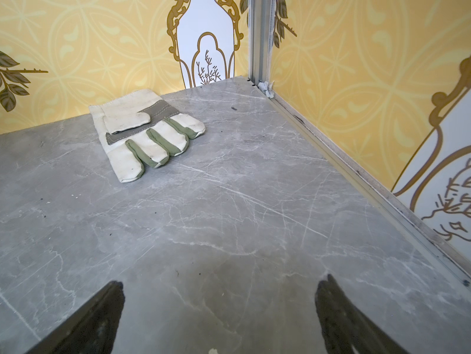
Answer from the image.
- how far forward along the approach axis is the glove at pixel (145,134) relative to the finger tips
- 249mm
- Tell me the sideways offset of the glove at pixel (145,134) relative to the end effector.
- left 111mm
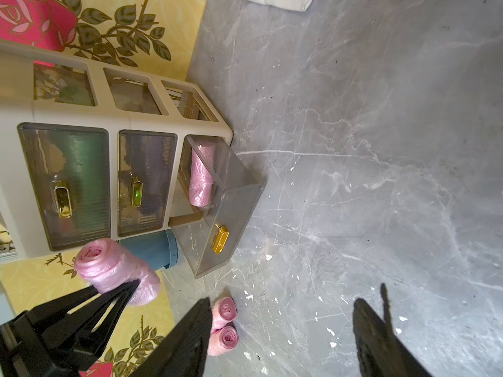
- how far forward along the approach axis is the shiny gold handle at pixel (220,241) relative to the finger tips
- 185mm
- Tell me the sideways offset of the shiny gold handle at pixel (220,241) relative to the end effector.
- left 83mm
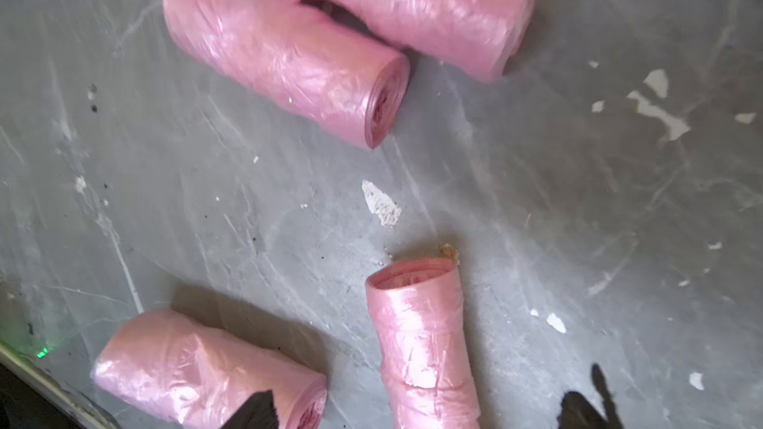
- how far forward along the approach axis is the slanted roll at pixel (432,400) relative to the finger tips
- 37mm
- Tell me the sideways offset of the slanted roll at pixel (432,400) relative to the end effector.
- right 9mm
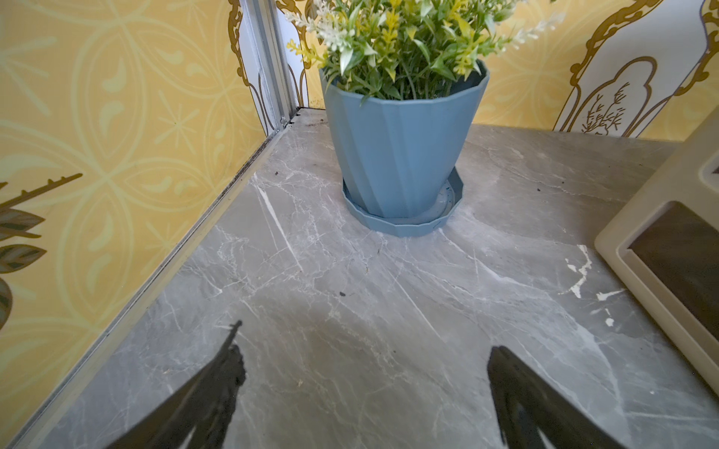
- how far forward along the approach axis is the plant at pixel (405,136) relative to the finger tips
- 118mm
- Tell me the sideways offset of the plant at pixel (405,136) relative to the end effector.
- right 30mm
